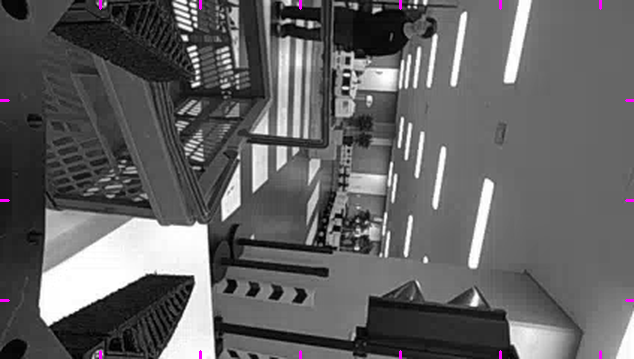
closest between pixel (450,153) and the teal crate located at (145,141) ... teal crate located at (145,141)
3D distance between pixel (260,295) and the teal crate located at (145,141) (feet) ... 8
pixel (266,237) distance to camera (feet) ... 13
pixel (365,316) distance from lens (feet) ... 8
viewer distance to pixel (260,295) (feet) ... 8
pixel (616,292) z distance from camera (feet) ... 7
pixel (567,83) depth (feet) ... 9
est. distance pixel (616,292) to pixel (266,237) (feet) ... 10
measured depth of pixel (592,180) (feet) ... 7
